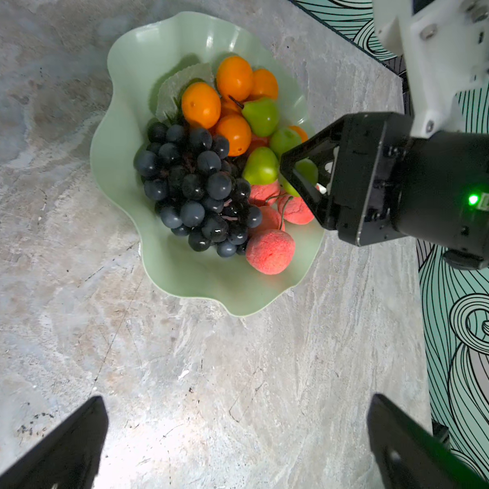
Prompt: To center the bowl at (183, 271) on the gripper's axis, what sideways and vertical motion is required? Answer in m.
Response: Left: 0.040 meters, then down: 0.021 meters.

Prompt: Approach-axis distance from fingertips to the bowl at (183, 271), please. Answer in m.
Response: 0.123 meters.

